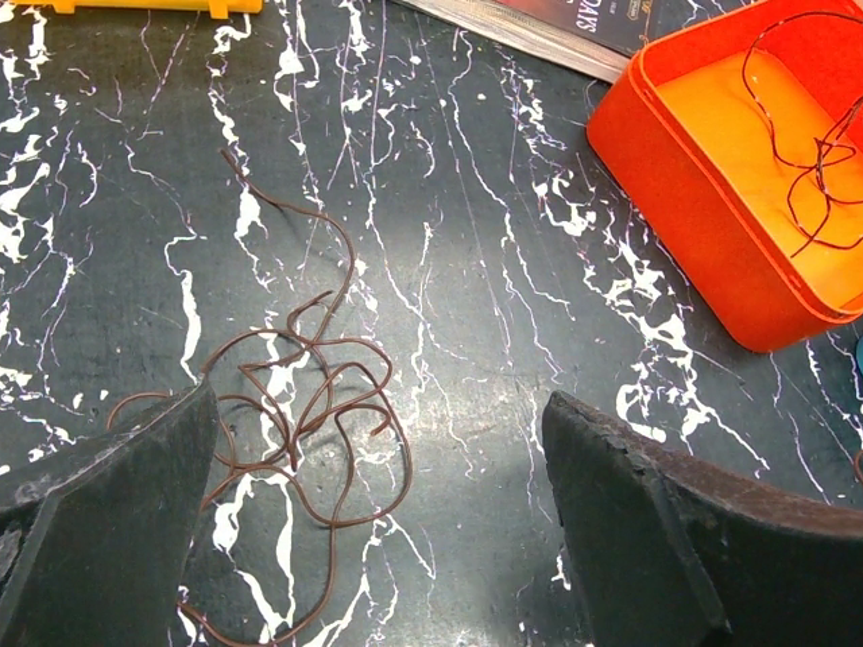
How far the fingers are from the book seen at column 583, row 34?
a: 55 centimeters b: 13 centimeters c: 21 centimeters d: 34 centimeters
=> d
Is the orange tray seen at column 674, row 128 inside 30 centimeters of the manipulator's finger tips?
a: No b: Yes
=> b
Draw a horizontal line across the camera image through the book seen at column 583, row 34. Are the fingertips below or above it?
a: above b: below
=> b
